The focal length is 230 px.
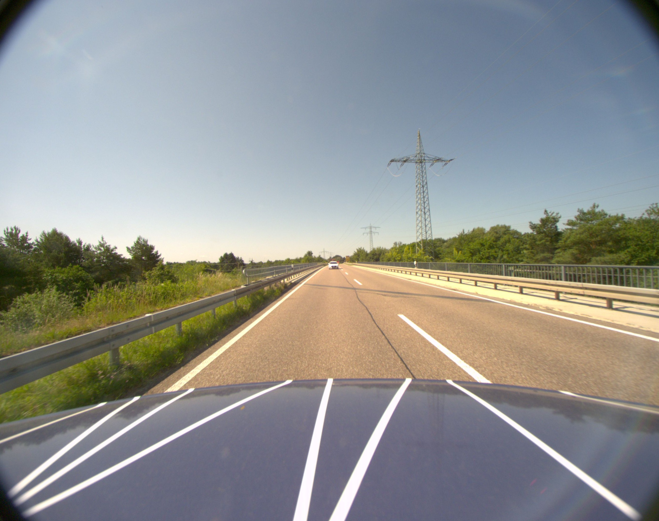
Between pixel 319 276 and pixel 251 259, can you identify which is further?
pixel 251 259

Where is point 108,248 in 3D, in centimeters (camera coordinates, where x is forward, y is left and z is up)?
(3837, 3687, 242)

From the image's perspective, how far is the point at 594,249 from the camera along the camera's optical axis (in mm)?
23465

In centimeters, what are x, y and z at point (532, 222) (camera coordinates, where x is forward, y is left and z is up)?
(3570, -3111, 619)

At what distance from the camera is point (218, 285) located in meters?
13.4

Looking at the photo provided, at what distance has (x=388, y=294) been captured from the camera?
1075 centimetres

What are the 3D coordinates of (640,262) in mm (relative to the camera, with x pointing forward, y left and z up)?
(22136, -29606, 41)

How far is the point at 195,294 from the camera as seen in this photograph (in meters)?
12.1

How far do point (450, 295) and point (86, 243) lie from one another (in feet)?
199

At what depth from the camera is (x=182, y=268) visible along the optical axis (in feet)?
60.9

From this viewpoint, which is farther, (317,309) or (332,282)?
(332,282)

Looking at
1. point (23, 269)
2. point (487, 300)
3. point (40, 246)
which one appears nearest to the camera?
point (487, 300)

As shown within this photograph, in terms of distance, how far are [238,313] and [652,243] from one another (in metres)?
35.4

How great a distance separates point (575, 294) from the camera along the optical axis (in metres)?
6.28

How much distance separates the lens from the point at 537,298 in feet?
26.9

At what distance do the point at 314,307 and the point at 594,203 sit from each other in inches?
1301

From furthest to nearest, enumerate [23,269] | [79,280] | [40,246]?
[40,246]
[79,280]
[23,269]

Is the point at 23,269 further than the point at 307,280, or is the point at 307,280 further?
the point at 23,269

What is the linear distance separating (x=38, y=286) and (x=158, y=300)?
31520 mm

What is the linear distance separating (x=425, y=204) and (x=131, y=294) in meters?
60.7

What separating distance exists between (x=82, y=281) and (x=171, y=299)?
108ft

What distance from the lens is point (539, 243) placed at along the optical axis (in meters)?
34.0

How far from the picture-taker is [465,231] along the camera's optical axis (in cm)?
6241
